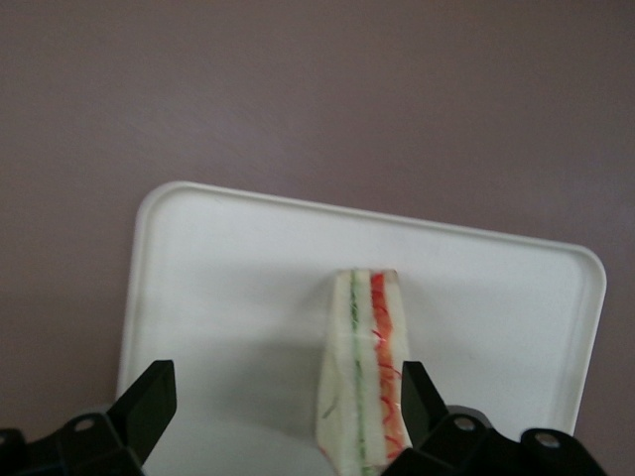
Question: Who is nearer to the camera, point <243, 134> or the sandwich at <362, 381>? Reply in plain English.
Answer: The sandwich at <362, 381> is the nearer one.

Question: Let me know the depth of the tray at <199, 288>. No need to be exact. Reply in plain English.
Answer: It's 302 millimeters away.

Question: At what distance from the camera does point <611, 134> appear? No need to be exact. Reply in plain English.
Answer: 322 millimeters, roughly.

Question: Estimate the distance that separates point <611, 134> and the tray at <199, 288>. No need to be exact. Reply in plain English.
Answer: I'd say 363 millimeters.

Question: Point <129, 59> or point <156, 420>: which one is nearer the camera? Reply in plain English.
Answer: Point <156, 420> is closer to the camera.

